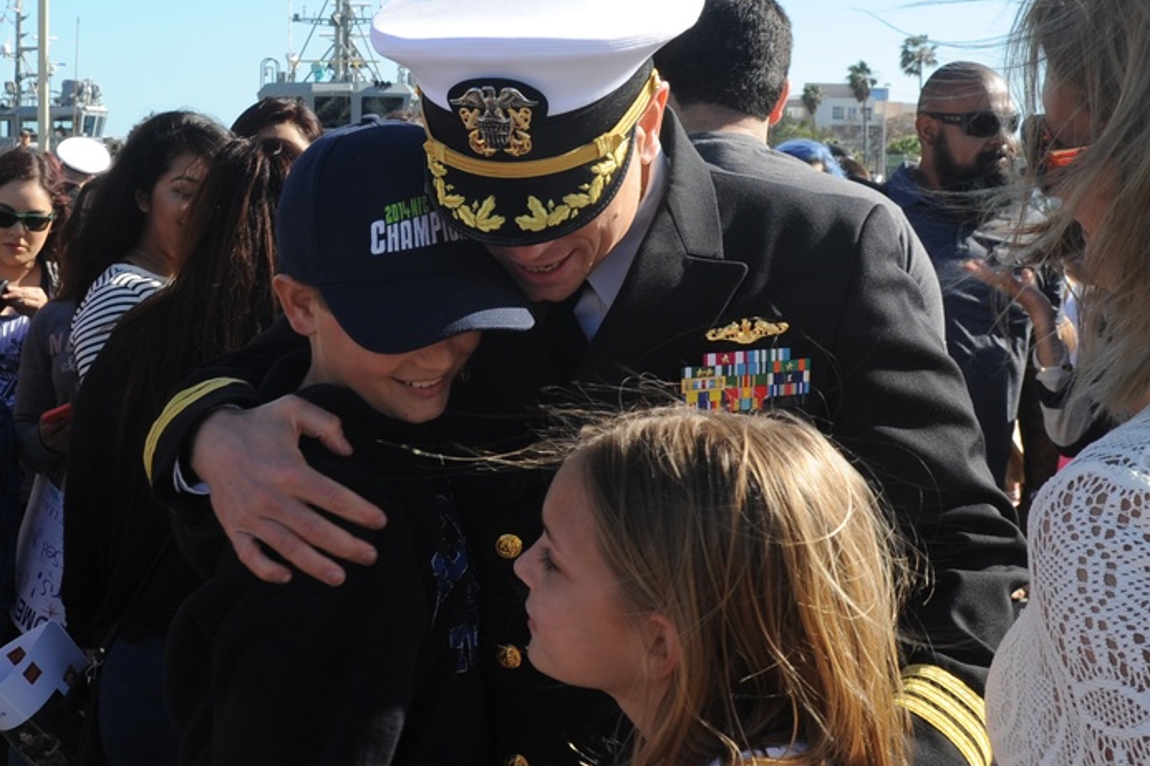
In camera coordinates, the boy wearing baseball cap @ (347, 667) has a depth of 1.77 m.
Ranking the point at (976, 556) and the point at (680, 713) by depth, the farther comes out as the point at (976, 556).
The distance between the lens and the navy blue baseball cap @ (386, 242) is 1.84 m.
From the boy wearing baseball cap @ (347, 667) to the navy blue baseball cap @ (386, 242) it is 0.35 m.
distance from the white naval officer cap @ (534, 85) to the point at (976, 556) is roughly 0.55 m
